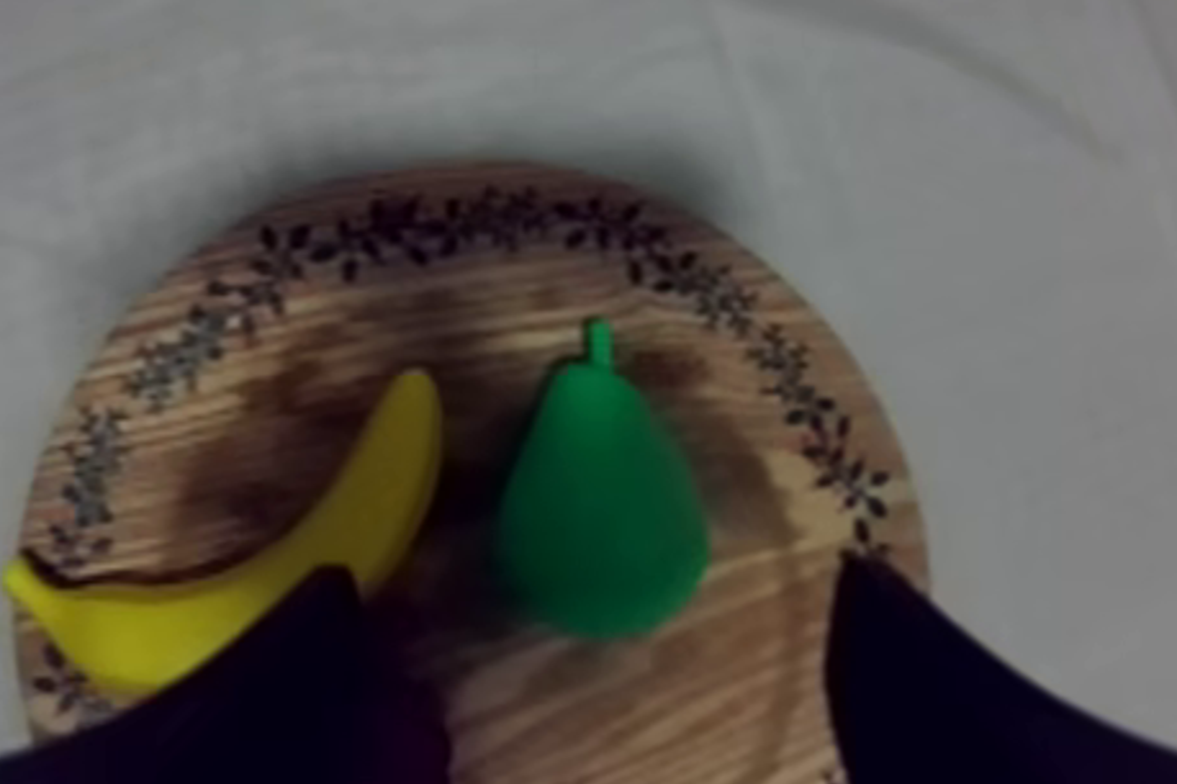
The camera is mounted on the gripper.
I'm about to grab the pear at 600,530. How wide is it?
2.3 inches.
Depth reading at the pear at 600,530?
10.7 inches.
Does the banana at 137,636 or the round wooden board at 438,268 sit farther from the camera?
The round wooden board.
